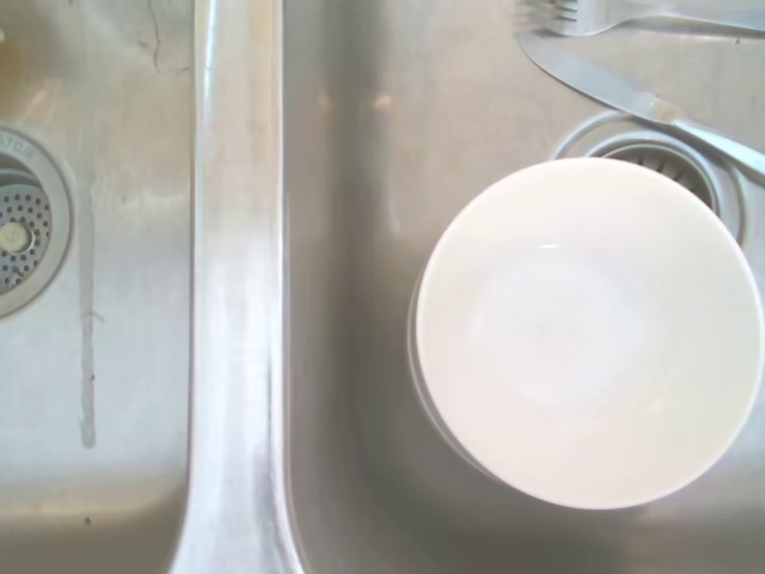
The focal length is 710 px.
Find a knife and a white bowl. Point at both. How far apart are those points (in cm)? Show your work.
Knife: at (634, 97), depth ≈ 42.6 cm
White bowl: at (586, 330), depth ≈ 34.3 cm
Offset across the image ≈ 14.2 cm
Depth offset = 42.6 - 34.3 = 8.3 cm
Distance = √(offset across the image² + depth offset²) = √(14.2² + 8.3²) = 16.4 cm
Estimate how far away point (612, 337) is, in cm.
34.1
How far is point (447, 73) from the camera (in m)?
0.429
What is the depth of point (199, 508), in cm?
21.5
